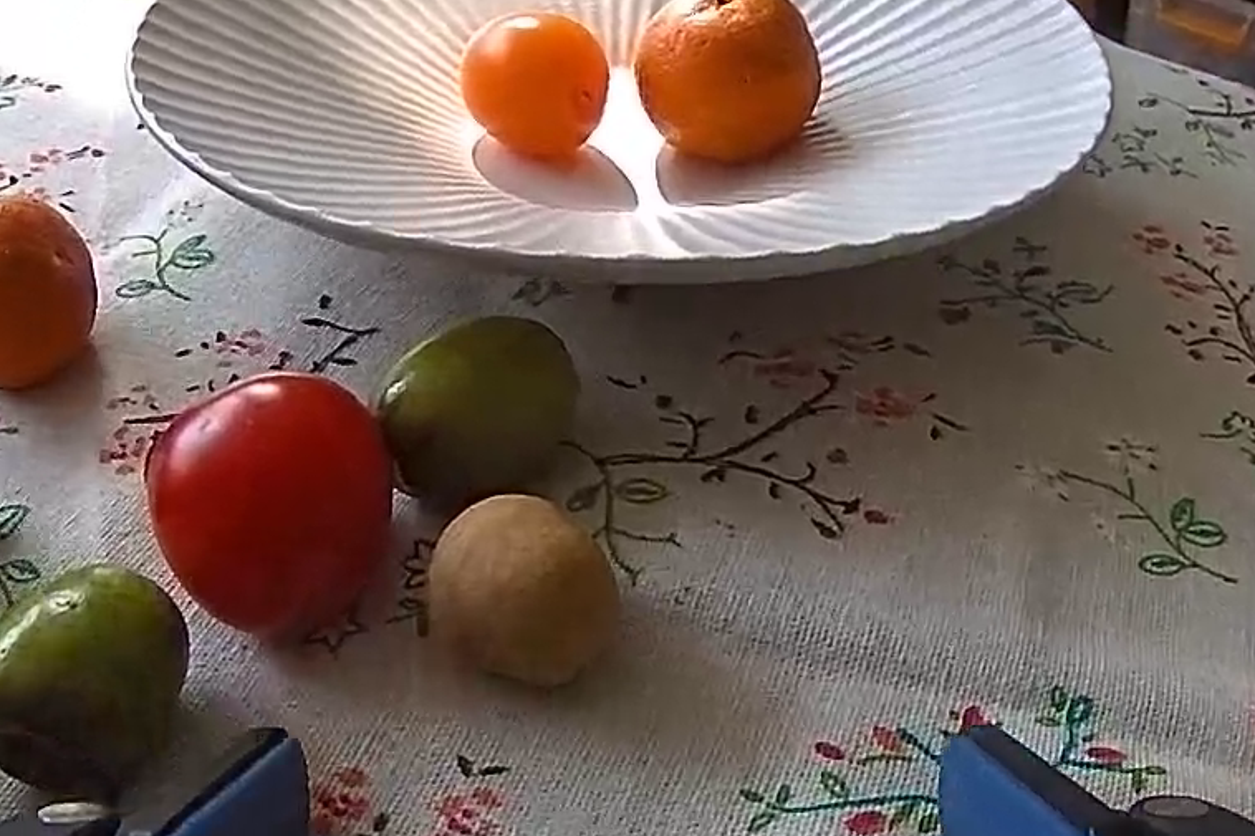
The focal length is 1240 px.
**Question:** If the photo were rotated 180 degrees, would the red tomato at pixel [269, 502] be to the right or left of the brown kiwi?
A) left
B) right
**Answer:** B)

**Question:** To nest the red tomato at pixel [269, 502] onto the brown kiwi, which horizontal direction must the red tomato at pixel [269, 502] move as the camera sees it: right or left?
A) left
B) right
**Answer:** B)

